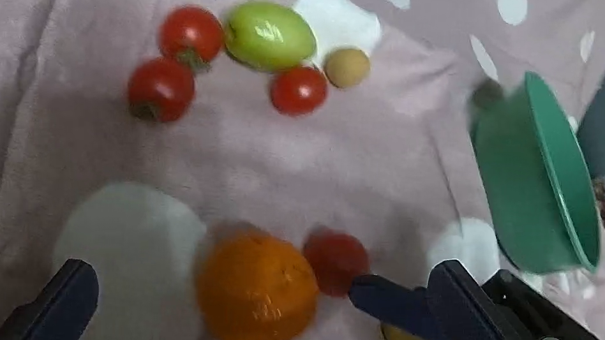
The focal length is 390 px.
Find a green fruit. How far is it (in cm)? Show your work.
Location: (269, 36)
Edges: (259, 70), (280, 5)
Span in pixels = √((280 − 259)² + (70 − 5)²) = 68 px
Real span ≈ 3.6 cm
Depth = focal length × real span ÷ span in pixels = 390 × 3.6 ÷ 68 = 20.6 cm
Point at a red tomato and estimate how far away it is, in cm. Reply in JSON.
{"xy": [336, 263], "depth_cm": 16.5}
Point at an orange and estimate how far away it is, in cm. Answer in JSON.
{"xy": [256, 291], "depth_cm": 12.4}
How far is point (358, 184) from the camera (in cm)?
22.4
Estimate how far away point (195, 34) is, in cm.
17.2
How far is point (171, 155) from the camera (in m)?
0.166
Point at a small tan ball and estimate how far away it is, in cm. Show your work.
Location: (348, 67)
Edges: (346, 47), (346, 88)
Span in pixels = 88 − 47 = 41 px
Real span ≈ 2.6 cm
Depth = focal length × real span ÷ span in pixels = 390 × 2.6 ÷ 41 = 24.7 cm
